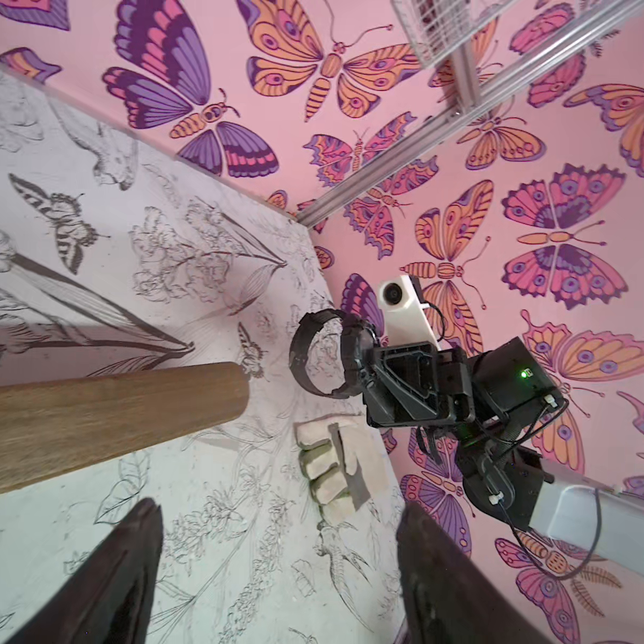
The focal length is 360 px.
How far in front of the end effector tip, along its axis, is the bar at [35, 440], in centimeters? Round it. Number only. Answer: 8
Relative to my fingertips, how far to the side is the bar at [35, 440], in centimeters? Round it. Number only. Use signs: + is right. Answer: -13
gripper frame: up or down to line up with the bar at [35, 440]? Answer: down
